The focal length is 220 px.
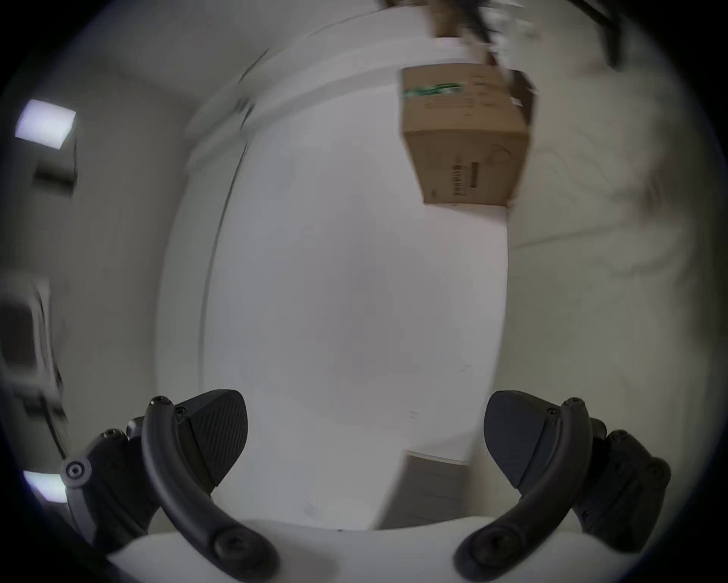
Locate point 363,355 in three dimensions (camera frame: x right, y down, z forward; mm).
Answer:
(-8, 375, 1248)

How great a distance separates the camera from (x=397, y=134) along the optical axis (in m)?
1.287

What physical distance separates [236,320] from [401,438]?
5.238 ft

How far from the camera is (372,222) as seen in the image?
1.309m

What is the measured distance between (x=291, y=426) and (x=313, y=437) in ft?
0.663

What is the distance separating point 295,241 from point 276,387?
1.109 m

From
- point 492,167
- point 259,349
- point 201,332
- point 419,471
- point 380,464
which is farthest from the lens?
point 201,332

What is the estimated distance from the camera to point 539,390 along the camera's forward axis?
40.2 centimetres

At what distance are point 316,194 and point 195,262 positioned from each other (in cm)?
180.9

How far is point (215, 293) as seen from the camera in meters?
1.825

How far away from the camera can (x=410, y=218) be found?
122.9 cm

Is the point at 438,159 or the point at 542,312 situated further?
the point at 438,159

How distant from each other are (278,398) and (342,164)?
1830mm

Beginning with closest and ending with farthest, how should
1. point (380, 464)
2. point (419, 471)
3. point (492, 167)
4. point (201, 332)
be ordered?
point (492, 167) → point (419, 471) → point (380, 464) → point (201, 332)

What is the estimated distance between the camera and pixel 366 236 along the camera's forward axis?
131.6 centimetres

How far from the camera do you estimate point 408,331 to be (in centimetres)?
117.1

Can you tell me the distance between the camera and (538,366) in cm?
44.4

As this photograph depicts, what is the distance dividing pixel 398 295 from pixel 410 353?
333mm

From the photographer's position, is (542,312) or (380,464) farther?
(380,464)

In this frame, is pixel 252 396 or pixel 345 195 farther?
pixel 252 396

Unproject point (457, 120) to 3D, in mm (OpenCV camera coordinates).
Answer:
(334, -618, 569)

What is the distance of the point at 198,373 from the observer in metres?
1.878

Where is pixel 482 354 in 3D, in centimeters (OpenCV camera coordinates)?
(63.0, 33.3, 101.6)
